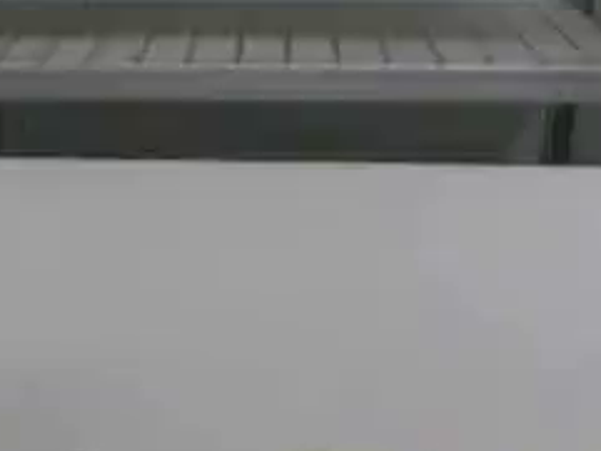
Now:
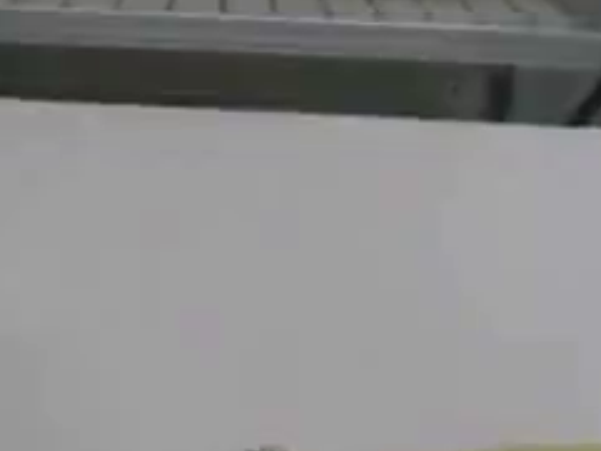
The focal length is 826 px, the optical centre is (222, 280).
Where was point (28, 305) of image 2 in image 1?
[134, 346]
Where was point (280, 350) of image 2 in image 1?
[361, 382]
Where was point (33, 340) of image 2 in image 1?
[141, 377]
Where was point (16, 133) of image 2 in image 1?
[110, 190]
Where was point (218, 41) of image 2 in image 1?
[284, 89]
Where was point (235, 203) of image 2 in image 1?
[313, 249]
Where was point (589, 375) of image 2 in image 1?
out of view
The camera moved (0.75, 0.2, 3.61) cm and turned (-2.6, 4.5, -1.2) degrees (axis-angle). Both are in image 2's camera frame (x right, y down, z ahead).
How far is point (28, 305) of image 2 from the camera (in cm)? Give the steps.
Match in image 1: (134, 346)
Lens distortion: small
Without the rotation = (134, 346) rotated by (2.6, -4.5, 1.2) degrees = (67, 306)
Disparity in x = 67 − 28 = 39 px
Pixels from centre = 67 − 222 = -155 px
Depth = (focal length × move right − pixels from centre × move ahead) ÷ disparity = (826 × 0.75 − (-155) × 3.61) ÷ 39 = (619.5 − (-559.55)) ÷ 39 = 1179.05 ÷ 39 = 30.2 cm
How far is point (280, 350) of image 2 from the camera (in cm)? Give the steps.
Match in image 1: (361, 382)
Lens distortion: small
Without the rotation = (361, 382) rotated by (2.6, -4.5, 1.2) degrees = (293, 345)
Disparity in x = 293 − 280 = 13 px
Pixels from centre = 293 − 222 = 71 px
Depth = (focal length × move right − pixels from centre × move ahead) ÷ disparity = (826 × 0.75 − 71 × 3.61) ÷ 13 = (619.5 − 256.31) ÷ 13 = 363.19 ÷ 13 = 27.9 cm
